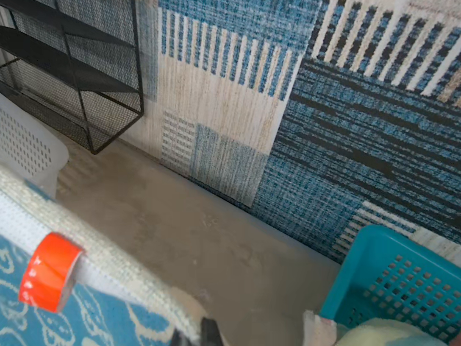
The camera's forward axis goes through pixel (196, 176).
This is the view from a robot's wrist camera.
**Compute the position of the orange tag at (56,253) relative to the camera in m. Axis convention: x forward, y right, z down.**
(0.106, -0.051, 0.026)

